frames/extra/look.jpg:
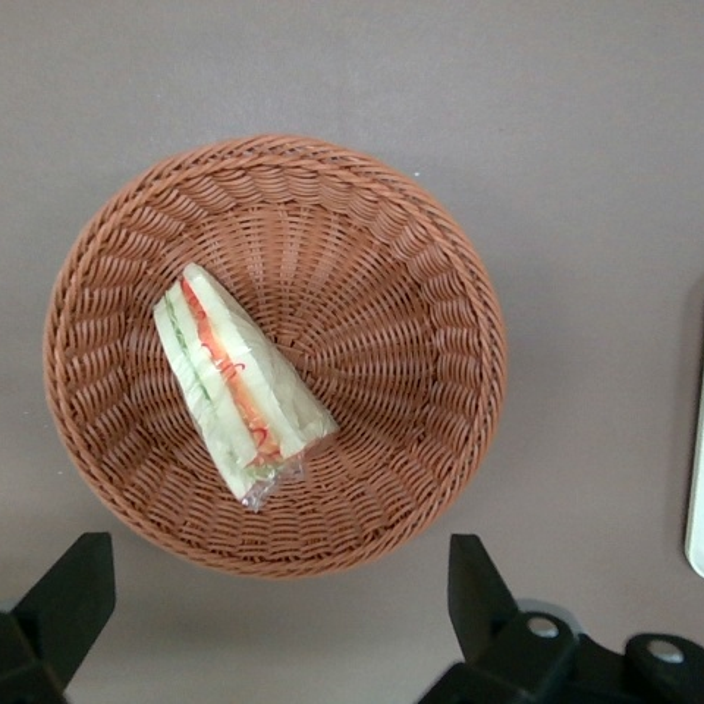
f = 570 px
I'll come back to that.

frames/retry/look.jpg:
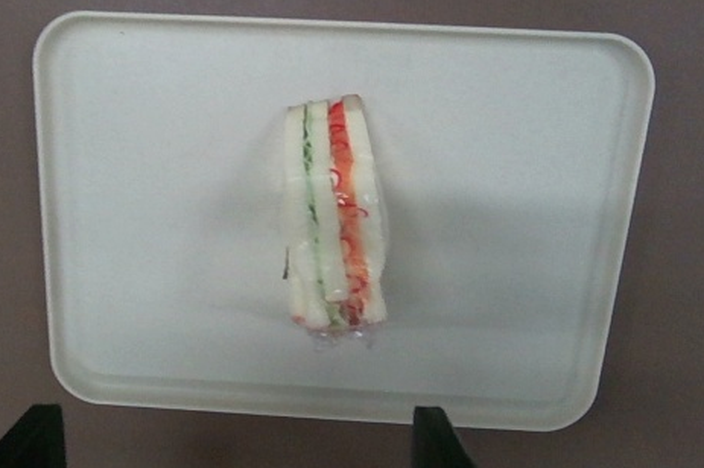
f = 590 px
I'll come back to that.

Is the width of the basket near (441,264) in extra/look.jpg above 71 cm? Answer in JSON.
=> {"result": false}
